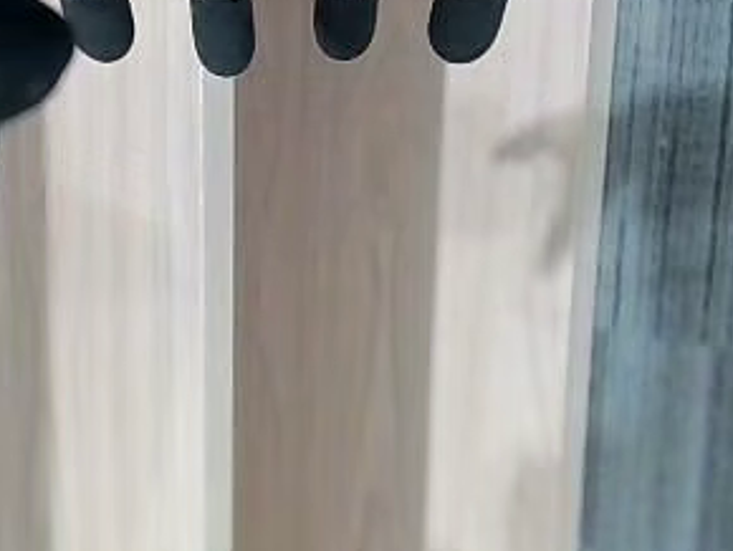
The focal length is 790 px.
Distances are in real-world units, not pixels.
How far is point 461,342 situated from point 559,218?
0.405 feet

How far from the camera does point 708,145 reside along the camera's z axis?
645mm

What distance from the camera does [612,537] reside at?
718 mm

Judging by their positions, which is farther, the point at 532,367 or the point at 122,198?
the point at 532,367

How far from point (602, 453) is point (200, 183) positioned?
1.700ft

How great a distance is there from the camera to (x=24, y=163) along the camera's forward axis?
32.9 centimetres

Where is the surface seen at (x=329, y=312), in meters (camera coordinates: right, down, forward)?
(-0.033, 0.032, 0.719)

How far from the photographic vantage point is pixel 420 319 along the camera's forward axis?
0.681 m

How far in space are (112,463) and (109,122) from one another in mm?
147

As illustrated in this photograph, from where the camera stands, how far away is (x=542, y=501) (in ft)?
2.177

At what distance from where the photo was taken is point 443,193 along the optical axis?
659 millimetres

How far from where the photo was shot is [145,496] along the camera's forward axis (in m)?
0.329

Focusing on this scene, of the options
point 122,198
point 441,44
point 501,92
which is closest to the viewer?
point 441,44

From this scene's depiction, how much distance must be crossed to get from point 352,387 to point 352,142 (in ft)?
0.705

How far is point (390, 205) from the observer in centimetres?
67.8

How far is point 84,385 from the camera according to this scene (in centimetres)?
33.5

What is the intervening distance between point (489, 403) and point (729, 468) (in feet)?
0.565

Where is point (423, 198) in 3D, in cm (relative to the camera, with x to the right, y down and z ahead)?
(4.4, -6.3, 66.6)

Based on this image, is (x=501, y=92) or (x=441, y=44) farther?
(x=501, y=92)

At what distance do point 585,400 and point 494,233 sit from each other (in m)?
0.161

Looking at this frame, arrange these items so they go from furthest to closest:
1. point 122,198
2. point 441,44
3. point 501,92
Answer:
1. point 501,92
2. point 122,198
3. point 441,44

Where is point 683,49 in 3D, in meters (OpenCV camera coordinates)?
(0.228, -0.169, 0.643)
